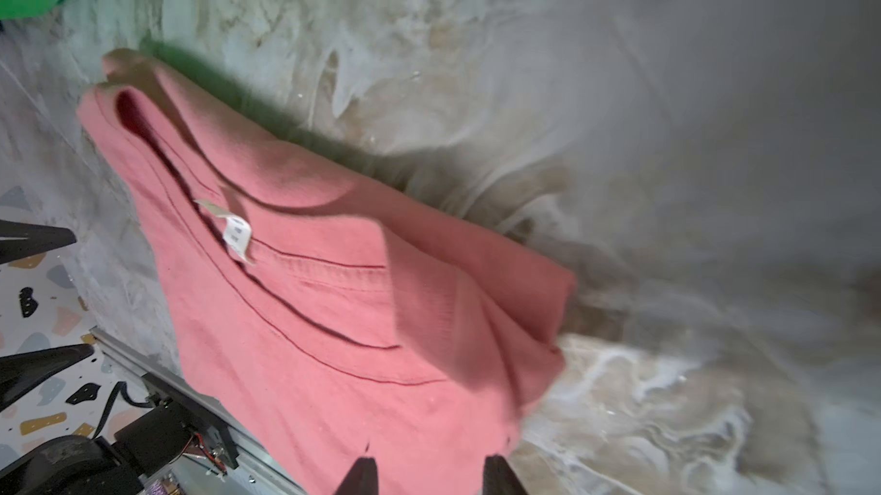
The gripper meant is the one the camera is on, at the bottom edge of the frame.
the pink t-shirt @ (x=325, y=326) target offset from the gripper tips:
5.2 centimetres to the left, 0.3 centimetres up, 6.9 centimetres forward
